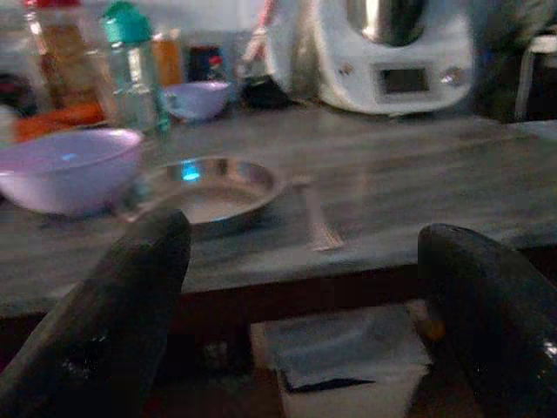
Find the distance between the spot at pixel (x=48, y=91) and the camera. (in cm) 72.9
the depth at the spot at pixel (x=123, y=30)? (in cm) 54.1
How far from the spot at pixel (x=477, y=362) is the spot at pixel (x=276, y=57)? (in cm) 79.8
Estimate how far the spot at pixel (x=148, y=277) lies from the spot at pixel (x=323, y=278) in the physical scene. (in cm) 22.9
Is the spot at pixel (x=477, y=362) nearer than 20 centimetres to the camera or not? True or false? true
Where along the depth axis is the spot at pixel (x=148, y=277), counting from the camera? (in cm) 7.3
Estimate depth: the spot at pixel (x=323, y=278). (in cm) 28.9
